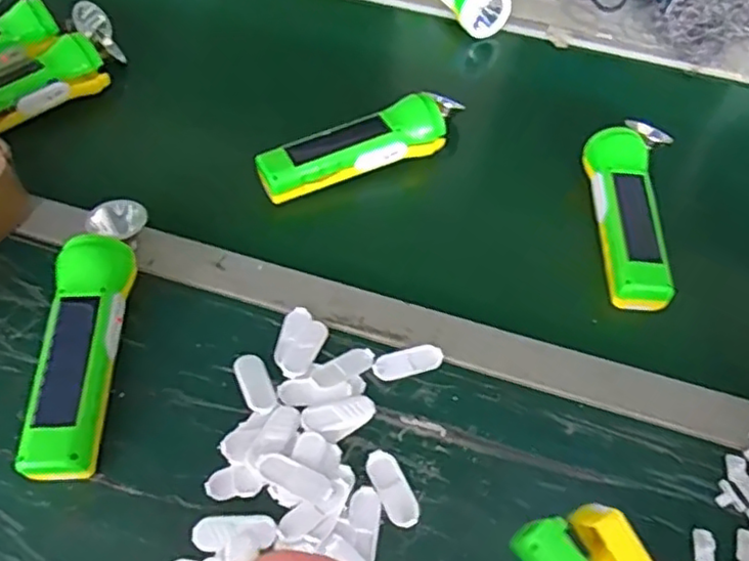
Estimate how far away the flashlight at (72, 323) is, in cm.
45.9
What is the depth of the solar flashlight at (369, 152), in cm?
58.4
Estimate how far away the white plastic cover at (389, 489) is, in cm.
42.0
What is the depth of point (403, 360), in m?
0.472
